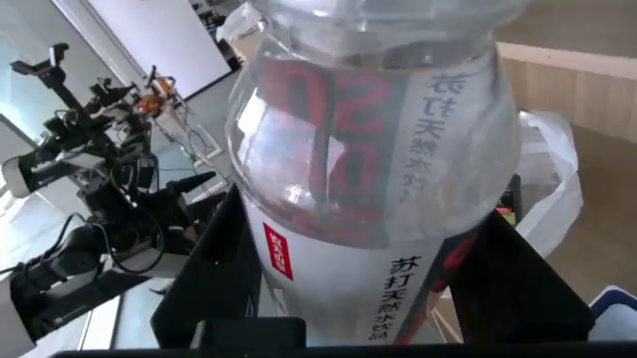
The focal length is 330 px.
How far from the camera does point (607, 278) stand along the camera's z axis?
1.429 ft

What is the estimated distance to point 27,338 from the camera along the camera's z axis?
494 mm

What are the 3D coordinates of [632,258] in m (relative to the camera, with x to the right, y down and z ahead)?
(0.433, 0.109, 0.441)

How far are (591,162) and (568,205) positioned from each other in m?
0.119

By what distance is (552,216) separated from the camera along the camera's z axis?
504 mm

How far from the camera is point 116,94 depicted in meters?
1.509

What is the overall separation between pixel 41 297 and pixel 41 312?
2.3 centimetres

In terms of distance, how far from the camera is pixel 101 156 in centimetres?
121.0

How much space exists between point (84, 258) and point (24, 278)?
0.347 ft

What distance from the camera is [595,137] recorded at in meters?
0.584

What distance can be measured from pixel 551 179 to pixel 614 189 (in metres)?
0.084

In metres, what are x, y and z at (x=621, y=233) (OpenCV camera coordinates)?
(0.445, 0.080, 0.470)

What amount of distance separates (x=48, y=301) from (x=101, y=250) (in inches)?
4.91

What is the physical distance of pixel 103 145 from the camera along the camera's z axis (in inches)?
48.21

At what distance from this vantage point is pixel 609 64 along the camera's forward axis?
36.6 cm

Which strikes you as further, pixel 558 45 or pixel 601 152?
pixel 601 152

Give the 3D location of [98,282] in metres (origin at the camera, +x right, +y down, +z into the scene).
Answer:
(-0.351, 0.168, 0.518)

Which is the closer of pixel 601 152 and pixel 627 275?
pixel 627 275

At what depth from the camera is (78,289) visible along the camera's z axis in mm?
515

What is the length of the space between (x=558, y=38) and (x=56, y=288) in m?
0.839
